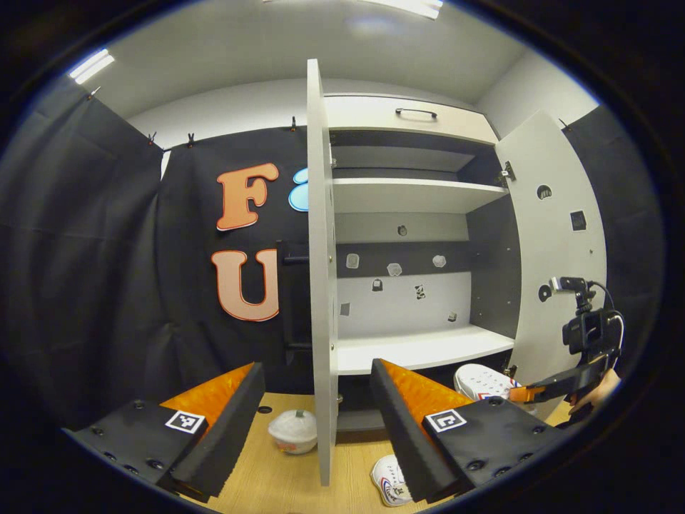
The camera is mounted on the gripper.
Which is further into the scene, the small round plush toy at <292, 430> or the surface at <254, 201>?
the surface at <254, 201>
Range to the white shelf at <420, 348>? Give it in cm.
approx. 52.9 centimetres
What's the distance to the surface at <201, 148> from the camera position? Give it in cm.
approx. 89.8 centimetres
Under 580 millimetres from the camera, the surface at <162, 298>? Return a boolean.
false
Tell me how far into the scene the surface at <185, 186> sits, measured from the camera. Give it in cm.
approx. 85.0 centimetres
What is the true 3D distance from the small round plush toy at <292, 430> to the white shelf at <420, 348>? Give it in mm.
approx. 435 millimetres
